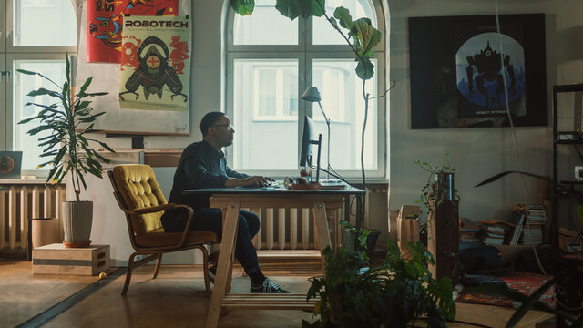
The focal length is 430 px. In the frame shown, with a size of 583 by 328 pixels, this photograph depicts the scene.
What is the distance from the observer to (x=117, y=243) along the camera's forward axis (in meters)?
3.74

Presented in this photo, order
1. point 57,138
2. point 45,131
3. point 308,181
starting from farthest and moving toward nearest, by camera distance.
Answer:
point 45,131
point 57,138
point 308,181

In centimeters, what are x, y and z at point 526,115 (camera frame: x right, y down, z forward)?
(221, -46, 403)

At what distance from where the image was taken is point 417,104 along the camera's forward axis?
4066mm

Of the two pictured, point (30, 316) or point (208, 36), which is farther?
point (208, 36)

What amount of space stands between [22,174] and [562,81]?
211 inches

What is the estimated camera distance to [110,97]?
13.4 ft

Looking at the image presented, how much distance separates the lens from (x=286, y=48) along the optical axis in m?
4.34

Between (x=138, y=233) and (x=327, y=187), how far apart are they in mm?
1279

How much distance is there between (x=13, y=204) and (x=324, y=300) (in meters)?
3.69

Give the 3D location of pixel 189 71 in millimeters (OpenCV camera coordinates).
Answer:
(-976, -888, 4129)

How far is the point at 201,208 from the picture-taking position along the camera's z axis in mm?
2893

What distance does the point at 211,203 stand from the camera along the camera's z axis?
7.54ft

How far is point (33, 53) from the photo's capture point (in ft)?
14.4

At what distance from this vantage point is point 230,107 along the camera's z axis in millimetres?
4379

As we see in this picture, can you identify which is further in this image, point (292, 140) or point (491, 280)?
point (292, 140)

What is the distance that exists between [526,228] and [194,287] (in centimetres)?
289

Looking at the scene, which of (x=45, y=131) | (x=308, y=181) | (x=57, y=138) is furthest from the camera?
(x=45, y=131)

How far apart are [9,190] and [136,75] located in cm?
166

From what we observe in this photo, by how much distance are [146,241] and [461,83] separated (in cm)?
313

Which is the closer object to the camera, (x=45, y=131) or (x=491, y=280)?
(x=491, y=280)

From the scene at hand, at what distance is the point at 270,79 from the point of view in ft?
14.4

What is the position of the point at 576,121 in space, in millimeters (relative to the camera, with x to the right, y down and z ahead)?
(2597, -386, 3920)
